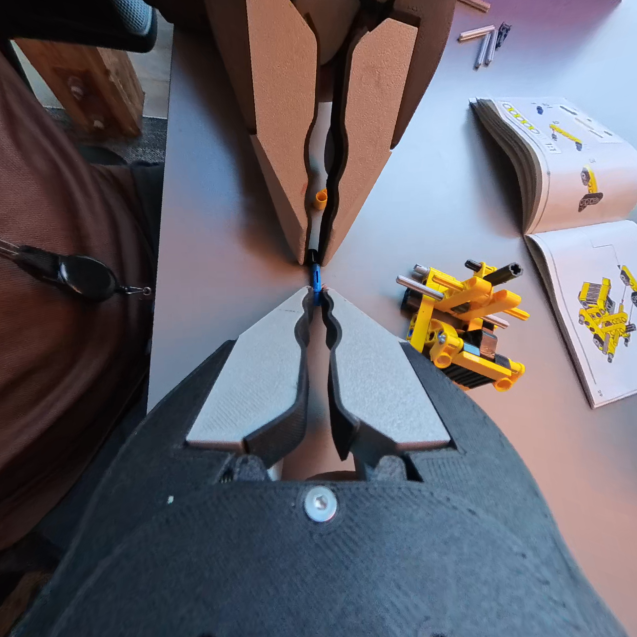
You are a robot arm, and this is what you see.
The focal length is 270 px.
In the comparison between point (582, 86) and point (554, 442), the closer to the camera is point (554, 442).
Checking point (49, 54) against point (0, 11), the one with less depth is point (0, 11).
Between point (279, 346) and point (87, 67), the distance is one hundred ten centimetres.
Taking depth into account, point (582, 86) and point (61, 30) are forty-six centimetres apart.
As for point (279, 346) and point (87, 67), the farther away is point (87, 67).
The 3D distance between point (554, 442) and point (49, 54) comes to one hundred twenty-one centimetres.
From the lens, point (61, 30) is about twenty-three centimetres away.
